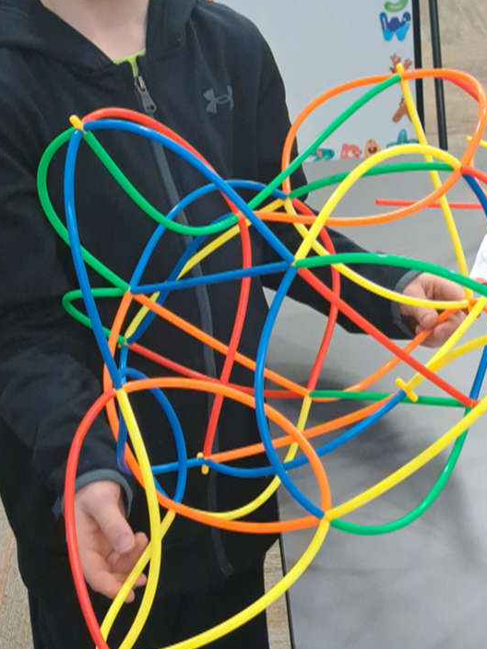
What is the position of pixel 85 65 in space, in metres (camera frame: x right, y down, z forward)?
(-0.11, -0.19, 0.82)

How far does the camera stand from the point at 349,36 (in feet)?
8.00

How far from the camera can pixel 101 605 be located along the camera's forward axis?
909mm

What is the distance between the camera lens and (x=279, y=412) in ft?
2.70

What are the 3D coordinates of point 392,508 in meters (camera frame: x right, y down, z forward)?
(0.09, 0.12, 0.73)

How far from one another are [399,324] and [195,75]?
25cm

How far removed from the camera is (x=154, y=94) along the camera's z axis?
844mm

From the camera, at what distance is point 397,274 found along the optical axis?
0.86 metres

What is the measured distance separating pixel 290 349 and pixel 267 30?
5.45 feet

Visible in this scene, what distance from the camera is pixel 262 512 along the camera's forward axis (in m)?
0.99

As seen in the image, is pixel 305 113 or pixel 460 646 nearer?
pixel 460 646

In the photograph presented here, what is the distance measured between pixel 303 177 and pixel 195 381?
0.38m

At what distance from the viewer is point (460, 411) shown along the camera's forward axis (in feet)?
2.63

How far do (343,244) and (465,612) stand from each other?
32 cm

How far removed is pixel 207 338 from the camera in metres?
0.73

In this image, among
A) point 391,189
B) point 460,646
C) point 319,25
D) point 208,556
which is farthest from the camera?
point 319,25

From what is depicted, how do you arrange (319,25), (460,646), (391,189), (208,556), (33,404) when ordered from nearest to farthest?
(460,646), (33,404), (208,556), (391,189), (319,25)

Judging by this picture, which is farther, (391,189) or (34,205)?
(391,189)

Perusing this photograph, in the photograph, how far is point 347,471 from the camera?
29.9 inches

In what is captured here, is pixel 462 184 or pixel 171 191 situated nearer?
pixel 171 191

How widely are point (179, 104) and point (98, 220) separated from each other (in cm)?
11

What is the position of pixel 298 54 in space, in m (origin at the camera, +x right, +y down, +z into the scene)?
(0.12, -0.59, 2.45)

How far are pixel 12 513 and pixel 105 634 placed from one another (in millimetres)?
353
